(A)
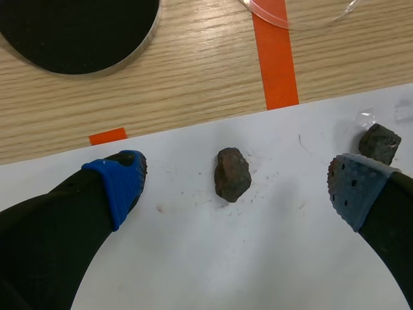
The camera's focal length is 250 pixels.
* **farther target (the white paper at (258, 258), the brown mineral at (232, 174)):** the white paper
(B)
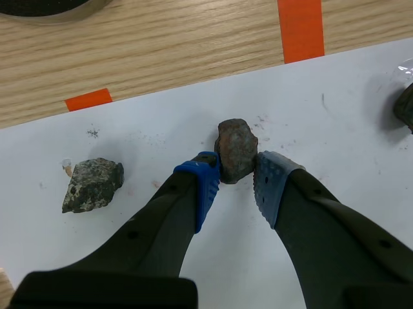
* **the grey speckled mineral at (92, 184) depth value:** 10.2 centimetres
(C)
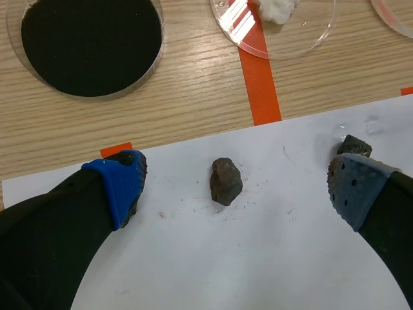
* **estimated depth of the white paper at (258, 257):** 17.3 centimetres
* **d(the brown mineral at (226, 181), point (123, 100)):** 8.4 centimetres
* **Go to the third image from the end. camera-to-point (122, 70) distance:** 13.6 centimetres
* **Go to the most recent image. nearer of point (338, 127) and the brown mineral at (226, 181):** the brown mineral at (226, 181)
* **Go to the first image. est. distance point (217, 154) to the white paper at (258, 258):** 7.2 centimetres
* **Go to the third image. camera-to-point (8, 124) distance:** 15.1 centimetres
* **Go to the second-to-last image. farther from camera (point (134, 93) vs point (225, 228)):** point (225, 228)
